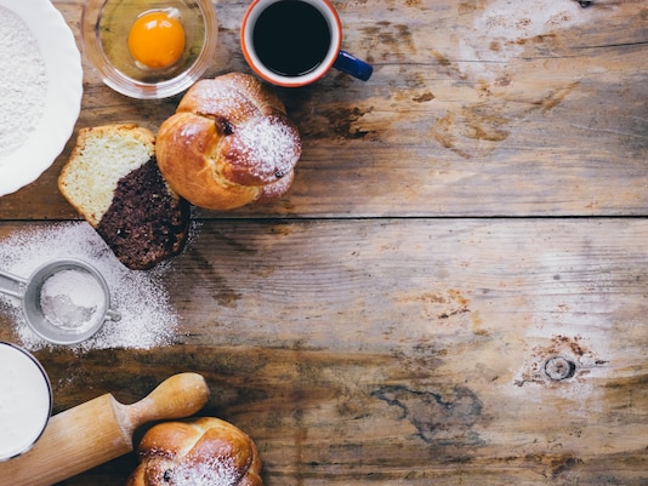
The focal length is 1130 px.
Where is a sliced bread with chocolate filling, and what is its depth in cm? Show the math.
Pixel: (125, 194)
Edges: (84, 129), (165, 258)
Apparent size = sqrt((165 - 84)^2 + (258 - 129)^2) = 152 px
Real size ≈ 11.6 cm
Depth = focal length * real size / apparent size = 1130 * 11.6 / 152 = 86.2 cm
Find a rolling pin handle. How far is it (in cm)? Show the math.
Pixel: (169, 400)
Edges: (125, 419), (205, 384)
Apparent size = sqrt((205 - 125)^2 + (419 - 384)^2) = 87 px
Real size ≈ 6.7 cm
Depth = focal length * real size / apparent size = 1130 * 6.7 / 87 = 87.0 cm
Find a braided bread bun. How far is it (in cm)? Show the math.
Pixel: (228, 144)
Edges: (155, 154), (297, 133)
Apparent size = sqrt((297 - 155)^2 + (154 - 133)^2) = 144 px
Real size ≈ 10.5 cm
Depth = focal length * real size / apparent size = 1130 * 10.5 / 144 = 82.4 cm
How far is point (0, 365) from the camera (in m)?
0.841
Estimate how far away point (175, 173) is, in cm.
82.4
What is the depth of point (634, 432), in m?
0.906
